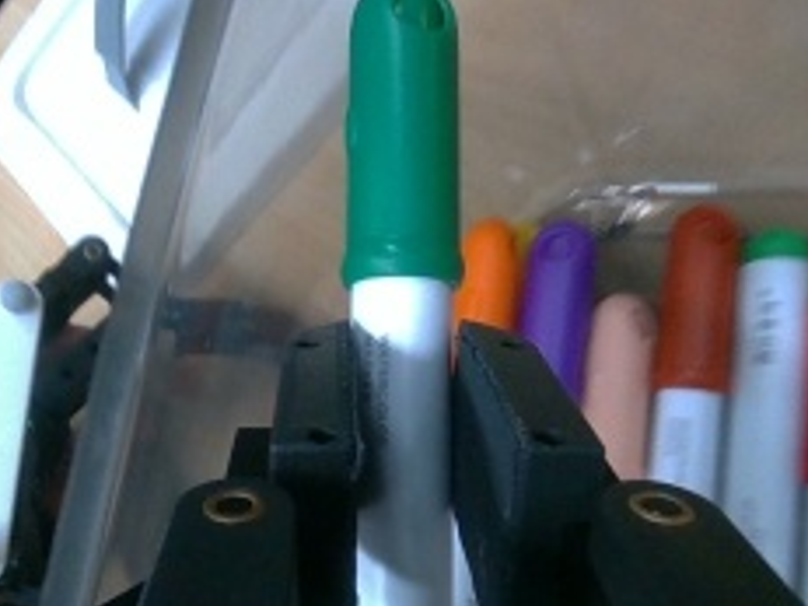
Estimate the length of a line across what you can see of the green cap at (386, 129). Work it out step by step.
Real size: about 1.6 cm
Opposite edges: (344, 129), (456, 129)
Size in pixels = 456 - 344 = 112 px
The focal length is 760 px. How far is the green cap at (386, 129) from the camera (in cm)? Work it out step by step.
Distance from the camera = focal length * real size / size in pixels = 760 * 1.6 / 112 = 10.9 cm
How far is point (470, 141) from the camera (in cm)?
24.2
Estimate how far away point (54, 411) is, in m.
0.206
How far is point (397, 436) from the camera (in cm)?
9.9
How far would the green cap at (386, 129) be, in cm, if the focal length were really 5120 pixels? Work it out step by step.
Distance from the camera = focal length * real size / size in pixels = 5120 * 1.6 / 112 = 73.1 cm
